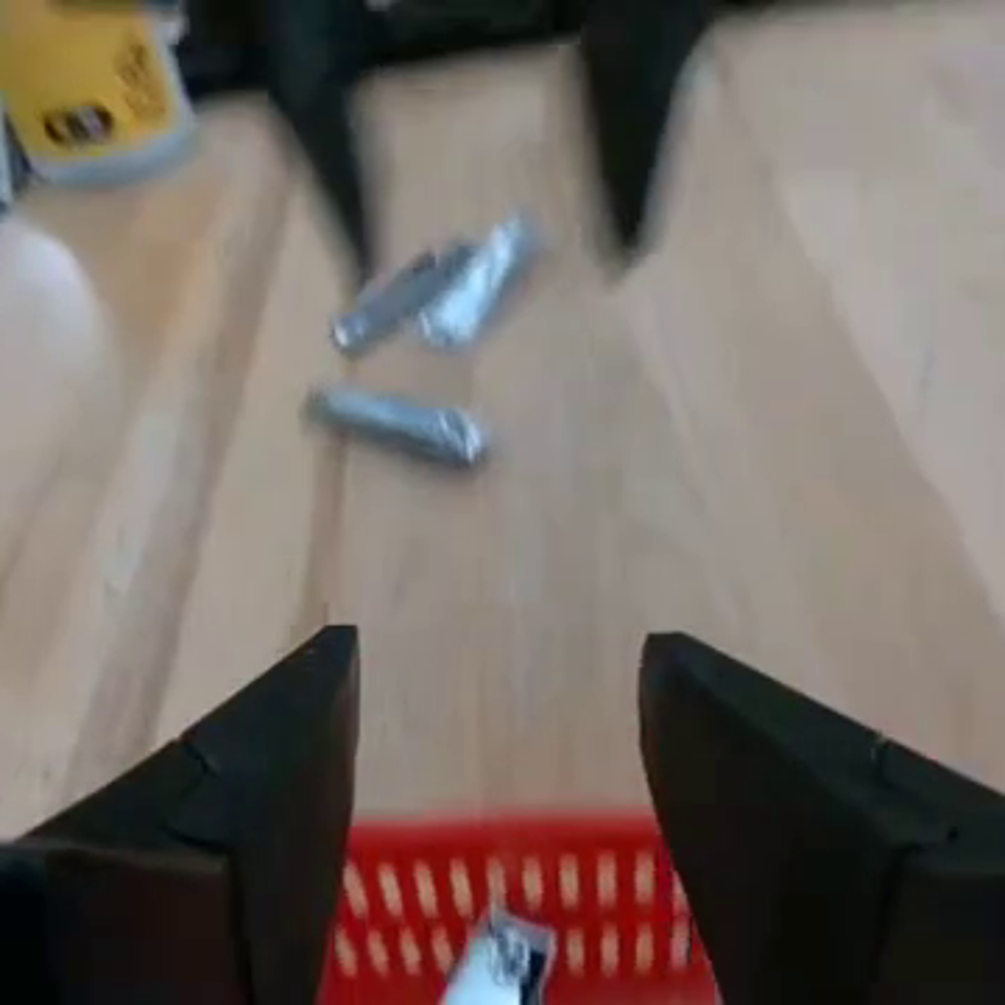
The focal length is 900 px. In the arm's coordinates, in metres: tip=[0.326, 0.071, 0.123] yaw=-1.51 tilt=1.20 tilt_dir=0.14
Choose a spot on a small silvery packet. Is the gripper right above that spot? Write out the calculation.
Small silvery packet: at (467, 305)
Where the gripper would land: (566, 977)
Gap right in the image ~ -0.008 m
Gap up in the image ~ 0.266 m
Image right, in the arm's axes = (cos(yaw), sin(yaw)) = (cos(-1.51), sin(-1.51)) = (0.061, -0.998)
Image up, in the arm's axes = (-sin(yaw), cos(yaw)) = (0.998, 0.061)
Move = gap right * image right + gap up * image up = -0.008 * (0.061, -0.998) + 0.266 * (0.998, 0.061) = (0.265, 0.024) m
Target = tip + move = (0.326, 0.071) + (0.265, 0.024) = (0.591, 0.095) m
Distance to move = sqrt(0.265**2 + 0.024**2) = 0.266 m
Lined up (within 0.02 m)? 0.266 >= 0.02, so no
